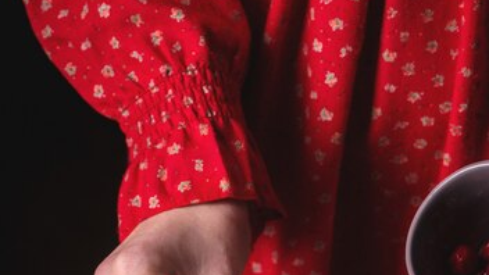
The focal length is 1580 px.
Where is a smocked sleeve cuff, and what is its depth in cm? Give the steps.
Pixel: (189, 149)
Edges: (121, 114), (282, 209)
Size in the image = sqrt((282 - 121)^2 + (209 - 114)^2) = 187 px
True size: about 11.4 cm
Depth = focal length * true size / size in the image = 1580 * 11.4 / 187 = 96.3 cm
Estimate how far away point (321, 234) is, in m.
1.077
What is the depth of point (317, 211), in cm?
107.2
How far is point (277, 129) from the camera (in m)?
1.064
